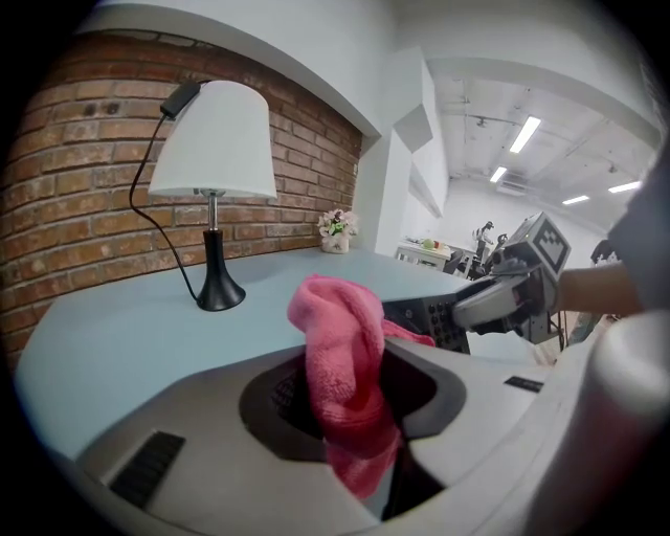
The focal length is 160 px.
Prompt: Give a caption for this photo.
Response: A gripper holds a pink cloth over a light blue table with a white-shaded lamp by a brick wall.

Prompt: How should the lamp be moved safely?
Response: Hold it by its black base or stem, keep it upright, and avoid tugging the cord or squeezing the shade.

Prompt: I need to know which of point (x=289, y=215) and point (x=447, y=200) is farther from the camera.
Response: point (x=447, y=200)

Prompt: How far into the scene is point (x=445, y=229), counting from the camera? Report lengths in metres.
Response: about 4.22 m

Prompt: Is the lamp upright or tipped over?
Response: Upright

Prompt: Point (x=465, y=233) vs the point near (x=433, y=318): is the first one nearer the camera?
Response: no

